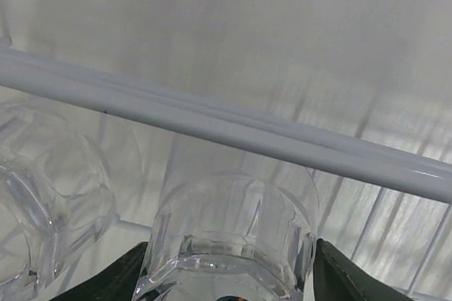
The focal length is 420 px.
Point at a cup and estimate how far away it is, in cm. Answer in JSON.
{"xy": [220, 291], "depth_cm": 11.3}
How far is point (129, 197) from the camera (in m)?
0.21
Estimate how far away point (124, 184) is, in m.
0.20
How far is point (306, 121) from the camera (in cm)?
18.6
